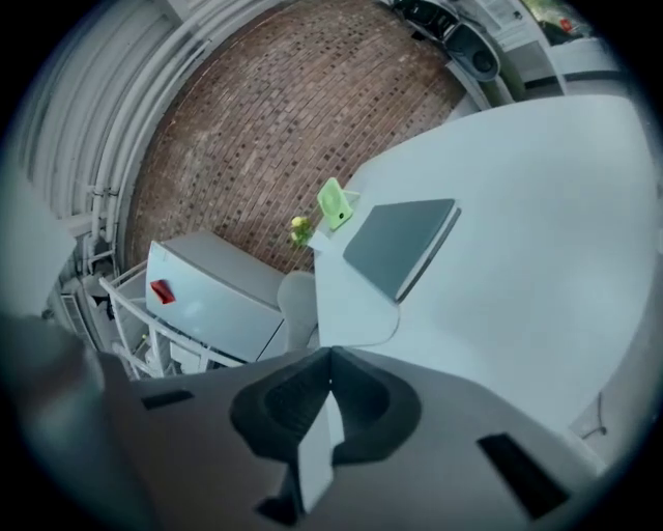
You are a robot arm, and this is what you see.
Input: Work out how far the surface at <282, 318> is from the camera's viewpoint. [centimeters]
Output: approx. 85.3 cm
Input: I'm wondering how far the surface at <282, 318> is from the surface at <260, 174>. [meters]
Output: approx. 1.083 m
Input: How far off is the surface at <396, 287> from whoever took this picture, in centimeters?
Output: approx. 21.1 cm
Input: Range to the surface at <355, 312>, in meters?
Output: approx. 0.263 m
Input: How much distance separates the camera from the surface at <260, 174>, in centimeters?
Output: approx. 106.8 cm
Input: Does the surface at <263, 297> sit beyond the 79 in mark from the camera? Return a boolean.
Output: false
